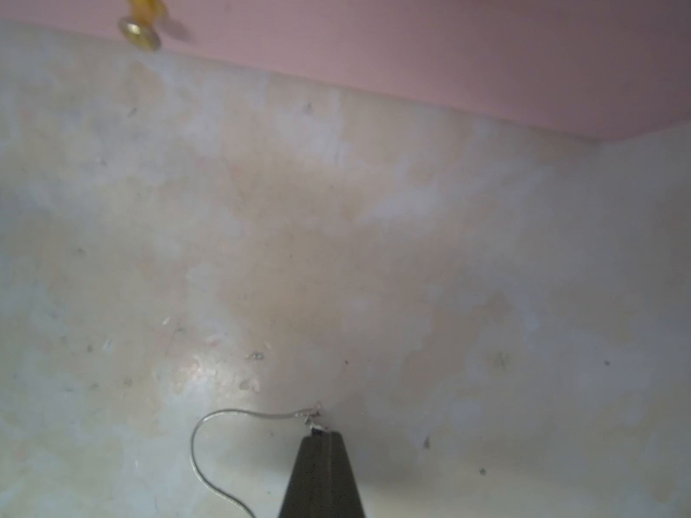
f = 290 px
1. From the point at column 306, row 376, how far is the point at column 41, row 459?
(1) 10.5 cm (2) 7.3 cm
1
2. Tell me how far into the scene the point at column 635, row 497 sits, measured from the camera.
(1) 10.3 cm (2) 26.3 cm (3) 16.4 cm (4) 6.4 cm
1
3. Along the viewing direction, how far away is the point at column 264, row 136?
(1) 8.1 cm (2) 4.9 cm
1
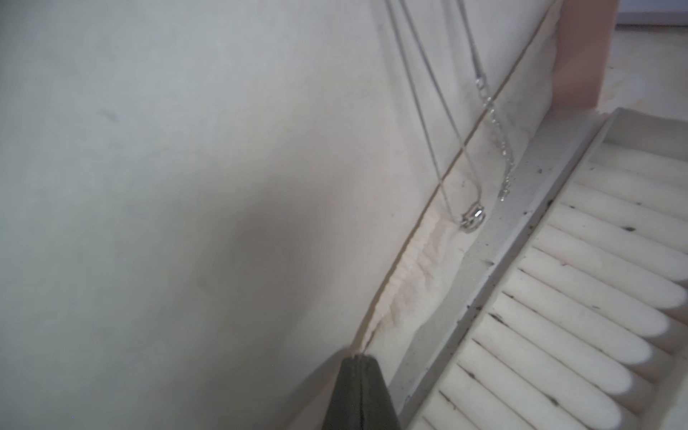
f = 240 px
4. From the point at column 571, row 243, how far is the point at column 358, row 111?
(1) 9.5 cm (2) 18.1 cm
2
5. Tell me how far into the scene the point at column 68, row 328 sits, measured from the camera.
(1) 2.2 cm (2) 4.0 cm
2
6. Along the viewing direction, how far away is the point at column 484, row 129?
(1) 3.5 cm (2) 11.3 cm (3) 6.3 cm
2
